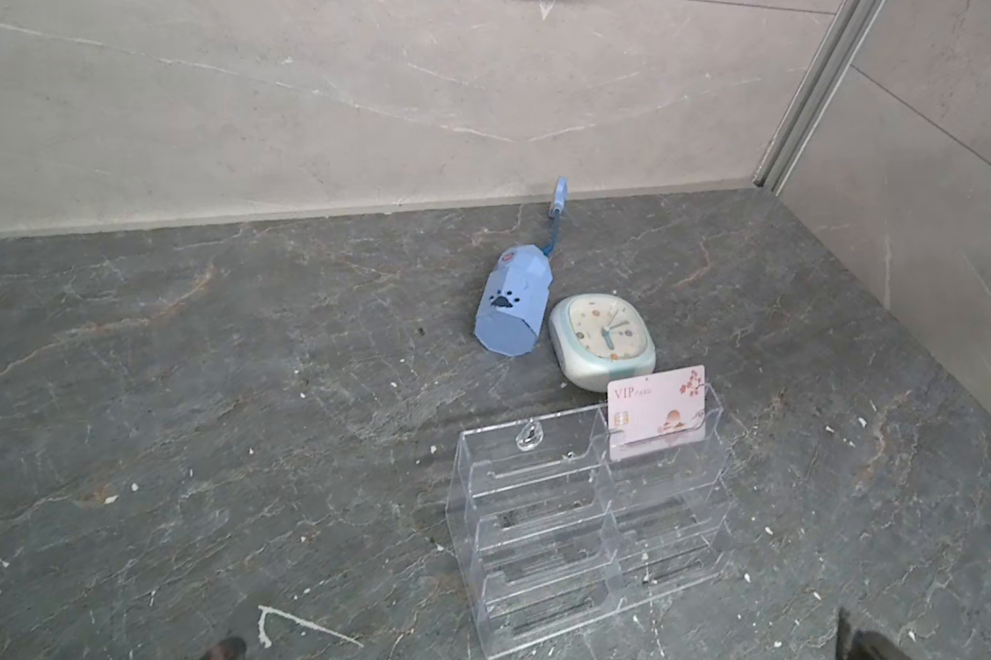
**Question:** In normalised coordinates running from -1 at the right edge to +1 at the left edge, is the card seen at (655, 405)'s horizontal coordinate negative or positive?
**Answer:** negative

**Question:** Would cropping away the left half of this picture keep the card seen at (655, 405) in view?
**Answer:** yes

